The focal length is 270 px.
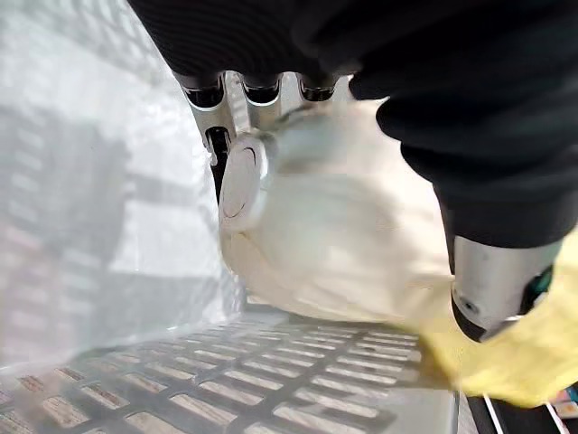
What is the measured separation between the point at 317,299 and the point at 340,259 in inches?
0.79

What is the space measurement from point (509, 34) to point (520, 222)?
0.039 m

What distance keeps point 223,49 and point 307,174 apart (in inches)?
2.14

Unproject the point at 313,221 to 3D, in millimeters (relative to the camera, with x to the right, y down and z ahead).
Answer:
(7, -1, 111)

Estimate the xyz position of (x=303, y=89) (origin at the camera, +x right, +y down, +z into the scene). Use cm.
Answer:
(0.3, -6.2, 12.5)

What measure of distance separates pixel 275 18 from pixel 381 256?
88mm

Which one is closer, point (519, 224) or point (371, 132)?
point (519, 224)

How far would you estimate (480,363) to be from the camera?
14.6cm

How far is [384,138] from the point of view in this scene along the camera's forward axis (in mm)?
112

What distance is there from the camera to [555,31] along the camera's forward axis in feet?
0.142

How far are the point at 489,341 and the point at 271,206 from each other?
0.135m

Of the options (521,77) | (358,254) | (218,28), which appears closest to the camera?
(521,77)

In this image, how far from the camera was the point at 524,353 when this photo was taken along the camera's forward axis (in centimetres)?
14.0

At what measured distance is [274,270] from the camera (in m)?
0.119

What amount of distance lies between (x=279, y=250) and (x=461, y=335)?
109 millimetres

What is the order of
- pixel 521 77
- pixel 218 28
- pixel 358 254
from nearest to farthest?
pixel 521 77 < pixel 218 28 < pixel 358 254

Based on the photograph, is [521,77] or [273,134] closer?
[521,77]

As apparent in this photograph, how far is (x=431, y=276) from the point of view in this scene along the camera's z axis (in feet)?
0.380

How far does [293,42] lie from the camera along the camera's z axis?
0.239ft

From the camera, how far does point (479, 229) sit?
6.9 centimetres

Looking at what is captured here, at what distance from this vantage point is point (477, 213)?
0.066 meters

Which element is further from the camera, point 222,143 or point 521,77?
point 222,143

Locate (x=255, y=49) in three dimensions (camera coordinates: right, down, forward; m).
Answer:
(-0.012, -0.050, 0.078)
